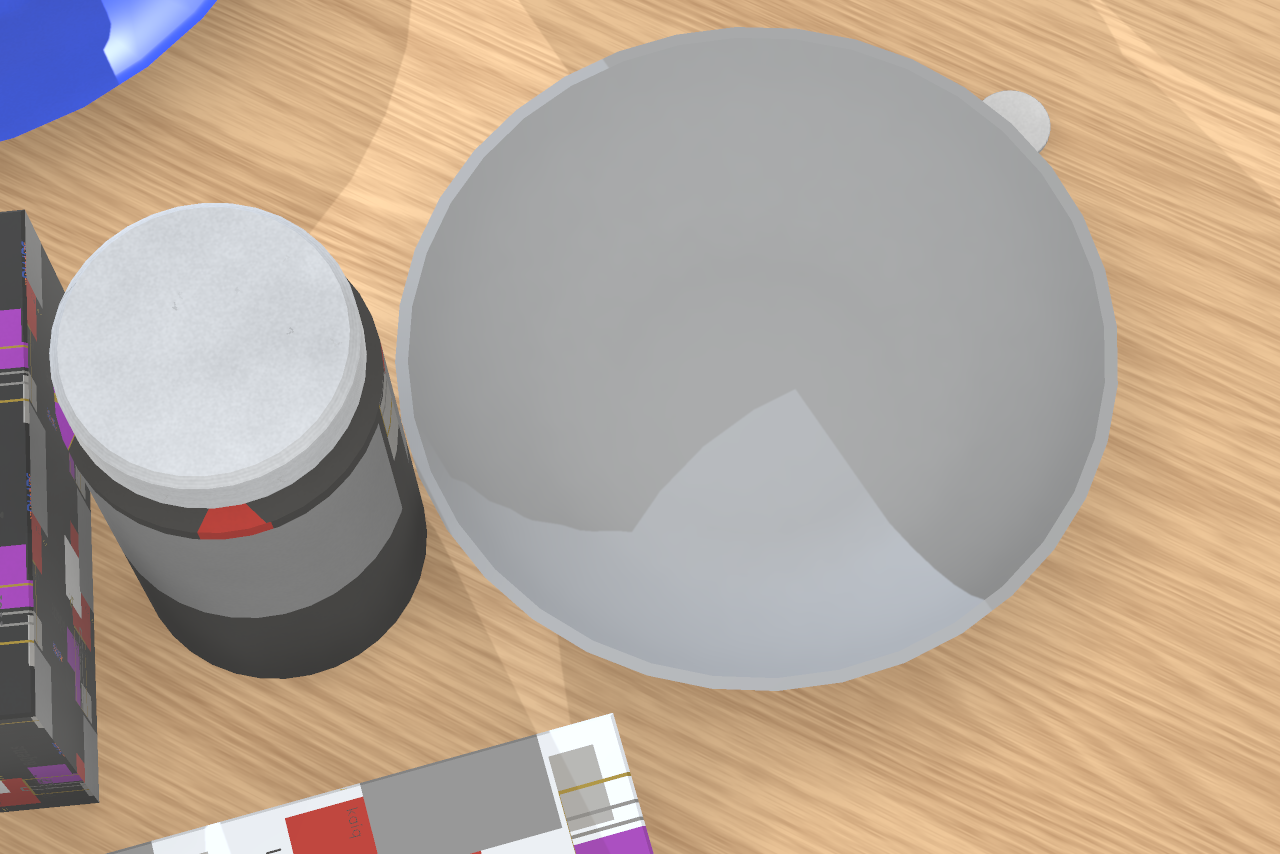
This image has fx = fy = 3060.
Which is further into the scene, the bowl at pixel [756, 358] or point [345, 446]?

the bowl at pixel [756, 358]

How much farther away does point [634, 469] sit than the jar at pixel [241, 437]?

about 127 mm

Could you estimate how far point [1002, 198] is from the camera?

about 739 mm

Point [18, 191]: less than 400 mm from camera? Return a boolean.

false

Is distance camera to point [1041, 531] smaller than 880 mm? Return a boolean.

true

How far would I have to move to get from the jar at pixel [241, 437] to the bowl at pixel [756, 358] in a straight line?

about 176 mm

